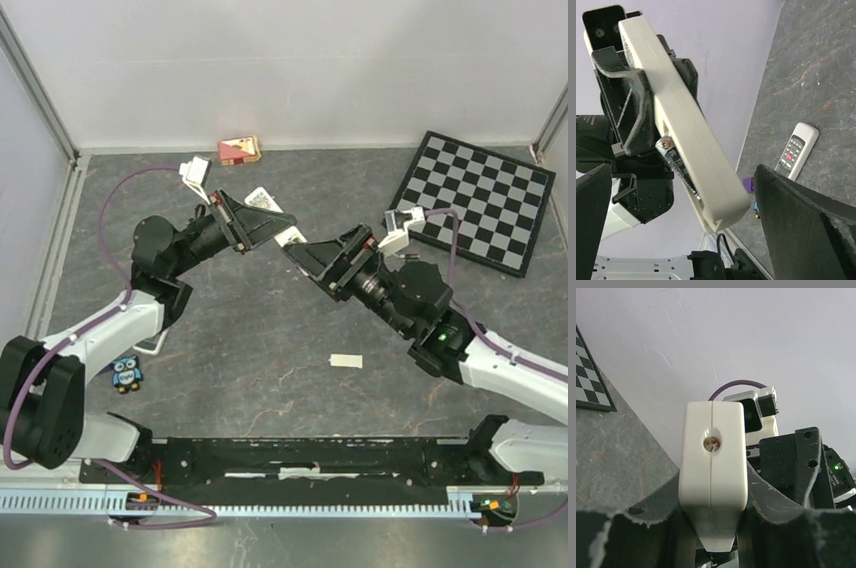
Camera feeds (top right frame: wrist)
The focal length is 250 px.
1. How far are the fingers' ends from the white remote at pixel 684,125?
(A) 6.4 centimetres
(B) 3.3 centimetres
(B)
